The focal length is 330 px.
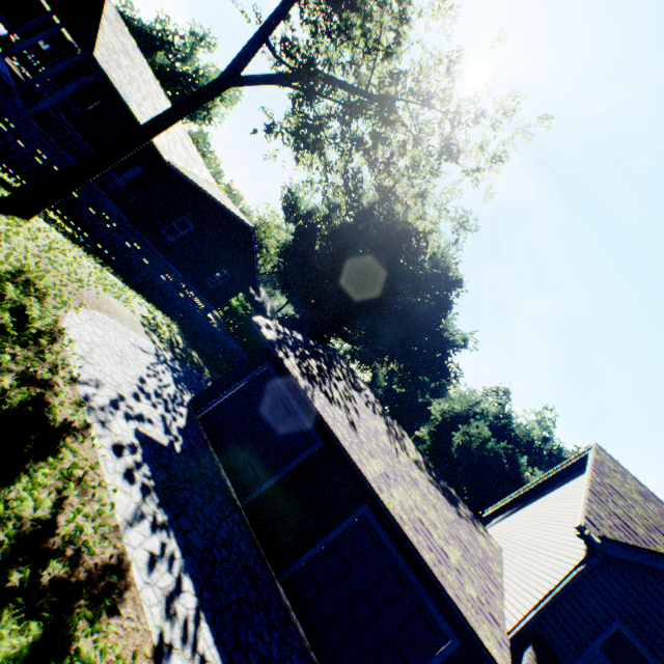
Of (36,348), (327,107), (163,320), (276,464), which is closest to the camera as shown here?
(36,348)

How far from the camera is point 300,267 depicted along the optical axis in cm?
3538

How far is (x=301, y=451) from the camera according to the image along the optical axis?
33.3 feet

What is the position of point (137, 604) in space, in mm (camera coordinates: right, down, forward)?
(-2747, 3845, 4688)

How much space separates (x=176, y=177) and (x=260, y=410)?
1398 centimetres

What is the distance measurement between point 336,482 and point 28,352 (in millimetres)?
7738

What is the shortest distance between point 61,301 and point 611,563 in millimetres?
14575

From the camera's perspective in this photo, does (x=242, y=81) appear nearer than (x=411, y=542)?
No

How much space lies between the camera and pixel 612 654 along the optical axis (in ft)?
45.4

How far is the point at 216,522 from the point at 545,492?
1389 cm

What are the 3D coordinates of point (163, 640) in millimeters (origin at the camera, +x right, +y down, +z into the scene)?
(-2370, 4340, 4668)

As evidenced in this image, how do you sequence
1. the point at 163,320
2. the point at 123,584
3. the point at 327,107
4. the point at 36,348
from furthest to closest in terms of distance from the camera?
1. the point at 327,107
2. the point at 163,320
3. the point at 36,348
4. the point at 123,584

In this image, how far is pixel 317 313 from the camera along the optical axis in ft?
125

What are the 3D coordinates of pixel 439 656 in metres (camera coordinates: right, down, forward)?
(2.44, 7.37, 7.54)

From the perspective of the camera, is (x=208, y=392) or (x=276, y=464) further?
(x=208, y=392)

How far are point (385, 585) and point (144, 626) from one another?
5.91m

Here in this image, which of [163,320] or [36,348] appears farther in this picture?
[163,320]

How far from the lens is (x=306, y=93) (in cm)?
1094

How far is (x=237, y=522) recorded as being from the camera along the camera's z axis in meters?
8.86

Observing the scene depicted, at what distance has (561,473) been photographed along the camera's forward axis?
558 inches

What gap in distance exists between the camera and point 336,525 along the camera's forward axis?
9.07 metres

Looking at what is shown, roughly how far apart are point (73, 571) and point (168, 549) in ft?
6.47

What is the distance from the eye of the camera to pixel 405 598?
321 inches
